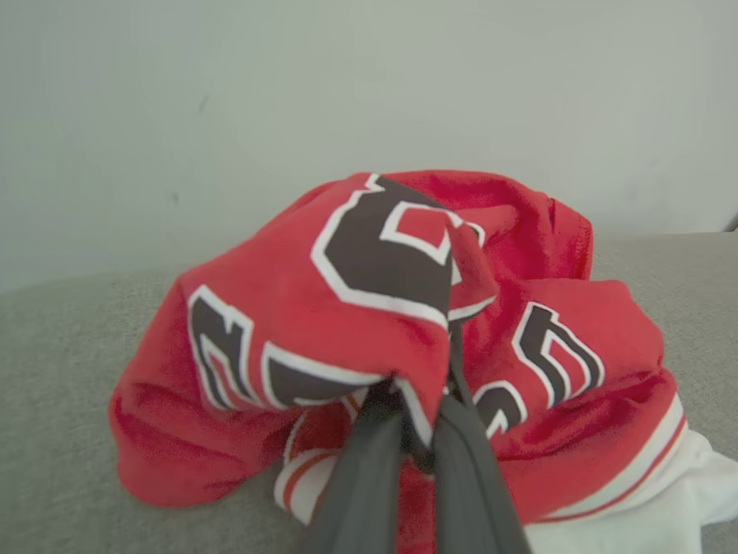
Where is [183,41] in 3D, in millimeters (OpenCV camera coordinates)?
(-144, -183, 348)

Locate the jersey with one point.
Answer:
(326, 316)

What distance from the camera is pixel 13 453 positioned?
13.8cm

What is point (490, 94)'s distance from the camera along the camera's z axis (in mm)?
446

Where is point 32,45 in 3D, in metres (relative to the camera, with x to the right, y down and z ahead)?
(-0.240, -0.165, 0.323)

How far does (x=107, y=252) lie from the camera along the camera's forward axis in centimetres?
43.7

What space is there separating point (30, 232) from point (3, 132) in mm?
91

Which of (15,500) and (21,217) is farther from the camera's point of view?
(21,217)

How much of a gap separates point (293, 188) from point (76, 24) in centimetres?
20.4

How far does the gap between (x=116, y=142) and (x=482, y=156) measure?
1.219 feet

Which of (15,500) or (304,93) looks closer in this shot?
(15,500)

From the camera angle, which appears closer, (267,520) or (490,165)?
(267,520)

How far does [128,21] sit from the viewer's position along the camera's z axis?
0.330m

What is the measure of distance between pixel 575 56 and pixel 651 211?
373 mm

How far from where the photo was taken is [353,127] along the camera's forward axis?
430 millimetres

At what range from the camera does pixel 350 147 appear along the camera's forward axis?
1.453 feet

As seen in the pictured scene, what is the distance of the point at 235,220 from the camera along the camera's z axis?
0.456 meters

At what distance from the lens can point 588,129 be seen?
51.2 centimetres
